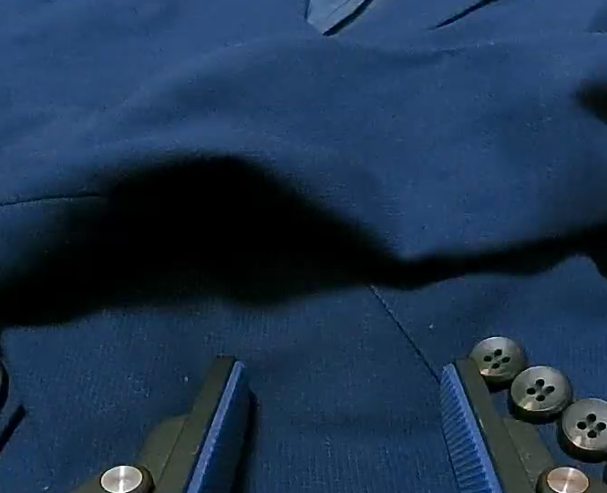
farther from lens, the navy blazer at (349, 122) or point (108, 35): Point (108, 35)
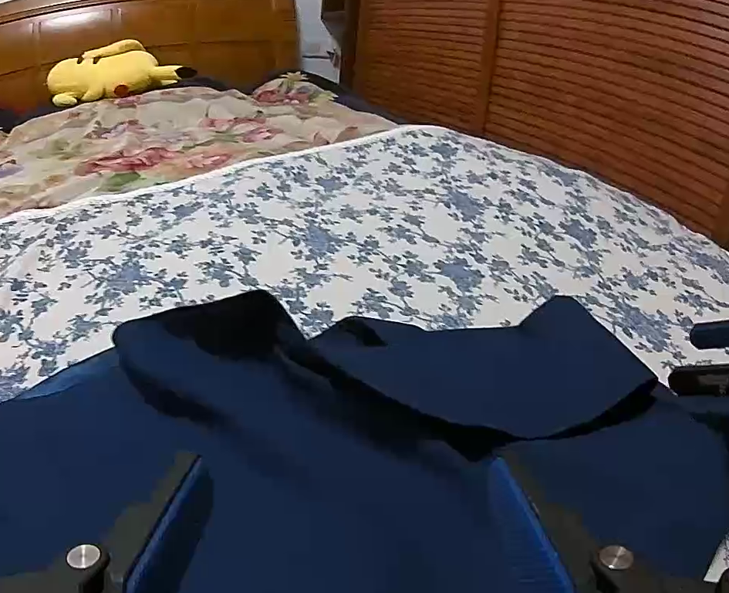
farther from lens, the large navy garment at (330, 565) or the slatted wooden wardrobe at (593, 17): The slatted wooden wardrobe
